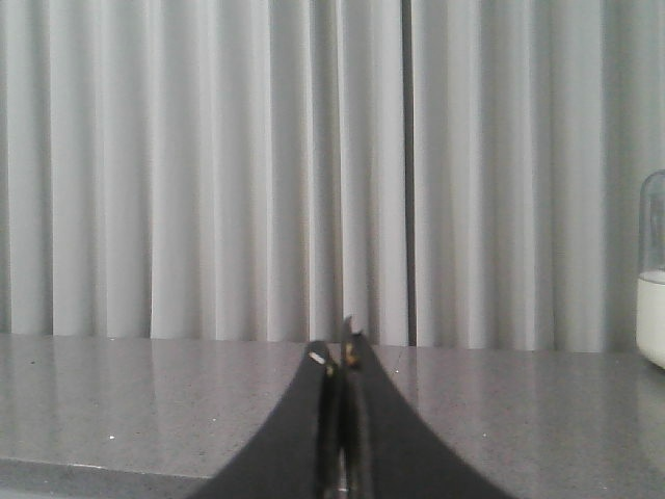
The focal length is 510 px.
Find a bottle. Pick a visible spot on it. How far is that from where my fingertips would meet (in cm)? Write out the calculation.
Where the fingertips would meet: pixel (342, 378), depth ≈ 11.7 cm
Bottle: pixel (652, 198), depth ≈ 95.2 cm
Ahead = object depth - fingertip depth = 95.2 - 11.7 = 83.5 cm
Right of the fingertips ≈ 59.2 cm
Down from the fingertips ≈ -10.5 cm
Straight-line distance = √(ahead² + right² + down²) = √(83.5² + 59.2² + (-10.5)²) = 102.9 cm
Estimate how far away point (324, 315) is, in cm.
121.7
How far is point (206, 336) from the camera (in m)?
1.305
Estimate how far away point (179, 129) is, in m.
1.262
